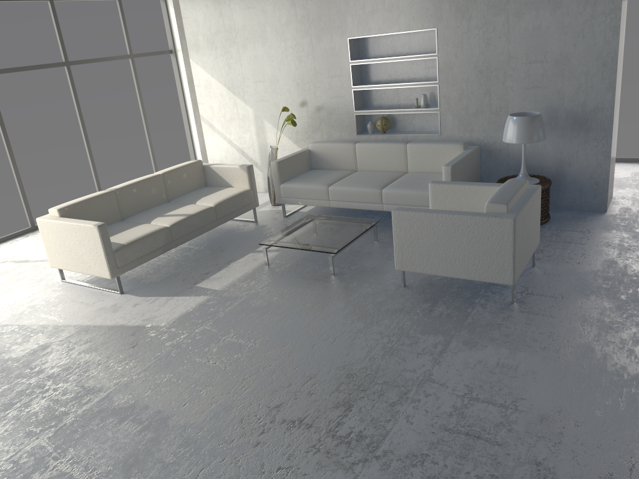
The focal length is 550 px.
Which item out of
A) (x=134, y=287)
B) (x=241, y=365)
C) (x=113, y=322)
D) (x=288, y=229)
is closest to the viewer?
(x=241, y=365)

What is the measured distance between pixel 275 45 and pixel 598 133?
3378mm

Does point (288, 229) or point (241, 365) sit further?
point (288, 229)

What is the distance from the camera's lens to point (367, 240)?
486 cm

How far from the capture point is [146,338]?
3.62m

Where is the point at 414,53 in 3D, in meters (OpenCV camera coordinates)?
(0.94, -1.85, 5.49)

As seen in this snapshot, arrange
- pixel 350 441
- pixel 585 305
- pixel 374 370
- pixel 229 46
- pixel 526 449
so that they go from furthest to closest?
1. pixel 229 46
2. pixel 585 305
3. pixel 374 370
4. pixel 350 441
5. pixel 526 449

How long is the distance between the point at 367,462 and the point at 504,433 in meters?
0.62

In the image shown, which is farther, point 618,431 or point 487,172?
point 487,172

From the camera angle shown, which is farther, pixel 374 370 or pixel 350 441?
pixel 374 370

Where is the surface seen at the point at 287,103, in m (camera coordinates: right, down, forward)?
(-0.36, -1.53, 6.22)

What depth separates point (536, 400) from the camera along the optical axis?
2.63m

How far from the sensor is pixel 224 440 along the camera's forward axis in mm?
2602

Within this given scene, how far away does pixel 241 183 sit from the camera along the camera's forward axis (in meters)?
5.61

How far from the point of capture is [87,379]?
324 centimetres

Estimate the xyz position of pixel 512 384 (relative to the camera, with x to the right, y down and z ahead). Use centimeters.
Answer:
(96, 72, 276)

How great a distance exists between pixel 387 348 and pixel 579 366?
1005 millimetres

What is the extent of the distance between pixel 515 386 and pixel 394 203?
8.20 feet

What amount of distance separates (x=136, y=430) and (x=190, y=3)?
17.3 feet

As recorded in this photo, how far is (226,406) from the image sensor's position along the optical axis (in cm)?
285

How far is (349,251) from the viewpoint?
15.3ft

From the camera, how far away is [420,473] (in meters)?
2.28

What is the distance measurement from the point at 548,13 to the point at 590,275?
2.26 metres
